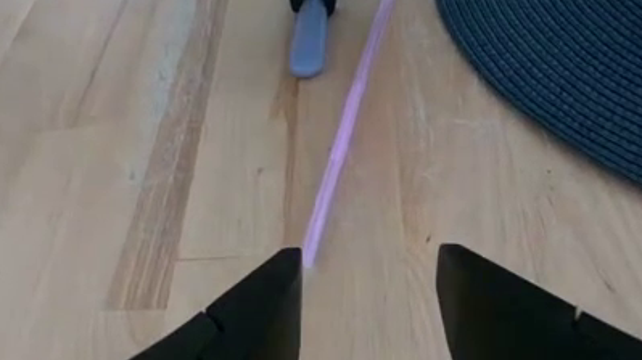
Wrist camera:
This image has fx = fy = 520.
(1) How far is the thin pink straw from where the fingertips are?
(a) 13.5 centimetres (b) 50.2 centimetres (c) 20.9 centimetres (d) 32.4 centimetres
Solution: (a)
